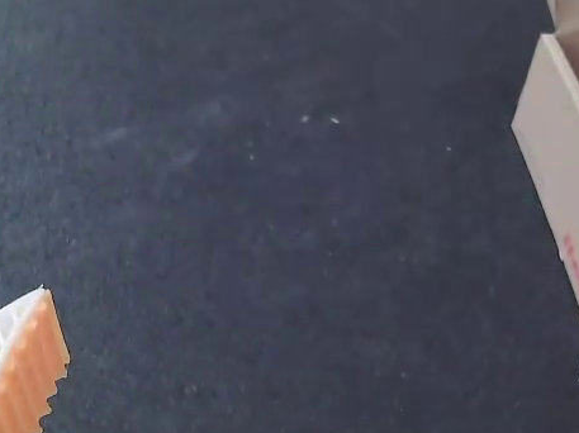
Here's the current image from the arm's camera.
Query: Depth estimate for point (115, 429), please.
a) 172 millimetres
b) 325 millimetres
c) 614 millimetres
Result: b
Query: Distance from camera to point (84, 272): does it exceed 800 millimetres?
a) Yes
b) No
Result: b
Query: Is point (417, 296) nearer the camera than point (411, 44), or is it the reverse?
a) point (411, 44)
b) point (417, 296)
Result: b
